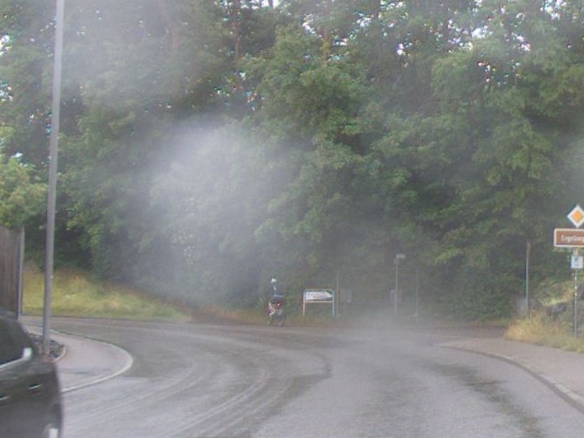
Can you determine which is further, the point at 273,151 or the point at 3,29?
the point at 3,29

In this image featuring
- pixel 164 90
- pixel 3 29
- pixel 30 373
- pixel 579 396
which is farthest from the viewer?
pixel 3 29

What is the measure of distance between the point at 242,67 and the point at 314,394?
42820 millimetres

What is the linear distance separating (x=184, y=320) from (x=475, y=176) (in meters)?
13.1

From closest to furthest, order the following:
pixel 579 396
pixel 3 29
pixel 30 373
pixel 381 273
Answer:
pixel 30 373, pixel 579 396, pixel 381 273, pixel 3 29

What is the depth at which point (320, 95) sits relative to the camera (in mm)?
59242

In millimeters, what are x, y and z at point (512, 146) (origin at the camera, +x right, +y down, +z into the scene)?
(8228, -2645, 54293)

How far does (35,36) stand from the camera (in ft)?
256

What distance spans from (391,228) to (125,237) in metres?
20.5

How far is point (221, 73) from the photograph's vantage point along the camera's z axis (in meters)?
72.0

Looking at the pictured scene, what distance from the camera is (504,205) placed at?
179 ft

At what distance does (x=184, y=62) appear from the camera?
72173 mm

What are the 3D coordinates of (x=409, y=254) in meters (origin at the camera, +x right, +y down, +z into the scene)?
(4.58, 1.35, 57.06)

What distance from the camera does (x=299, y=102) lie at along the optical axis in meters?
62.4

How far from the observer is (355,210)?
57293 millimetres

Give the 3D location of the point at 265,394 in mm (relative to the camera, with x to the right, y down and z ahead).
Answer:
(-386, 2486, 21823)

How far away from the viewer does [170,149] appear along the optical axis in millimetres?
71717

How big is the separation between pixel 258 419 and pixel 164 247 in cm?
5332

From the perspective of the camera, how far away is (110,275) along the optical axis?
75.3 meters

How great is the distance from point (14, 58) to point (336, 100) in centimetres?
2480

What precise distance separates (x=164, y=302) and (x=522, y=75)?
21.9 meters

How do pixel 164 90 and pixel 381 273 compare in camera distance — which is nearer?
pixel 381 273

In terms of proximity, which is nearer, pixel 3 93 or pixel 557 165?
pixel 557 165
